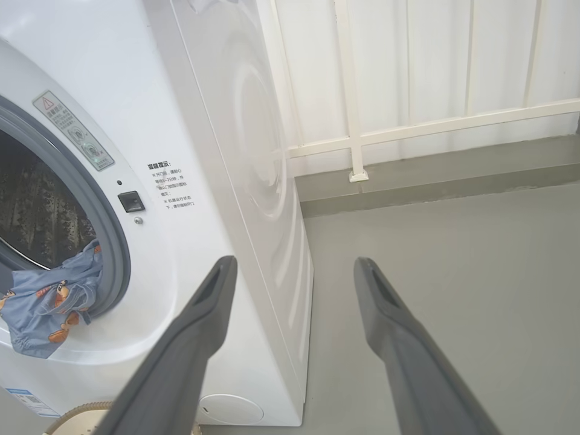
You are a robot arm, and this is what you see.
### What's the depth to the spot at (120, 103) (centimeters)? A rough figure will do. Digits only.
25

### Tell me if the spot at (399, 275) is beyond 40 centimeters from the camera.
Yes

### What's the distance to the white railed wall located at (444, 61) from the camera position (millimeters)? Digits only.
1032

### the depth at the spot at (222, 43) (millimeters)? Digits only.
354

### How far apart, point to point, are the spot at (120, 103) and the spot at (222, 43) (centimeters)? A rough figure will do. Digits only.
16

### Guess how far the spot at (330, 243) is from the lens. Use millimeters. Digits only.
1000

